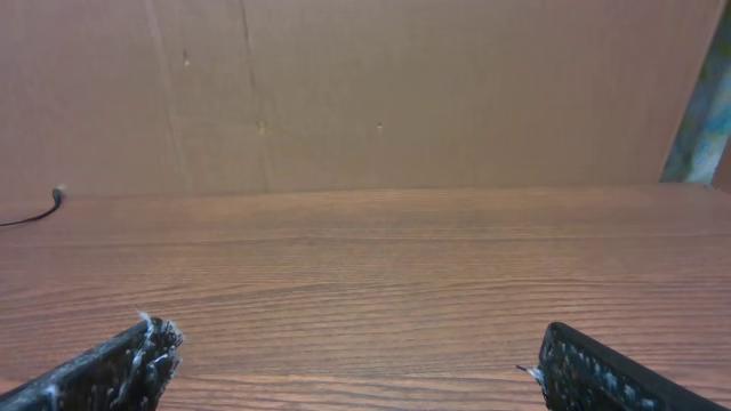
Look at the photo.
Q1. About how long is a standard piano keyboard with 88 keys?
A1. A standard 88-key piano keyboard is about 1.2 metres long.

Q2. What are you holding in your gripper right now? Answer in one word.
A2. Nothing

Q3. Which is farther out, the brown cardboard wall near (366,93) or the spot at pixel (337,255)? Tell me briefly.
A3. The farther one is the brown cardboard wall near (366,93).

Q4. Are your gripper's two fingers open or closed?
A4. Open, spread wide apart

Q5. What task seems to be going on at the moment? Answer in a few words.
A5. No clear task under way

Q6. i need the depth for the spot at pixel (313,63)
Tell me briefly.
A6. 0.558 m, roughly.

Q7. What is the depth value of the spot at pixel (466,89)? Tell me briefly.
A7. I'd say 0.567 m.

